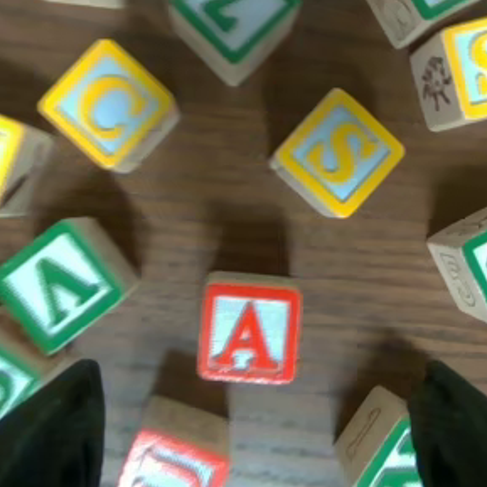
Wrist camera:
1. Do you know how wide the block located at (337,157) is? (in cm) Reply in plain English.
Edge to edge, the block located at (337,157) spans 3.1 centimetres.
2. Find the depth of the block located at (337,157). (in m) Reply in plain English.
The block located at (337,157) has a depth from the camera of 0.169 metres.
